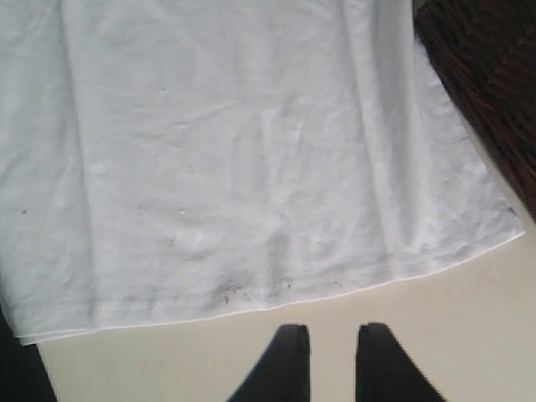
**Question:** side-to-side offset of the hem @ x=309, y=298 from fingertips
**Answer:** Looks like 1.4 centimetres left.

**Question:** The hem @ x=309, y=298 — how far ahead of the fingertips along the approach axis?
**Answer:** Approximately 27.4 centimetres.

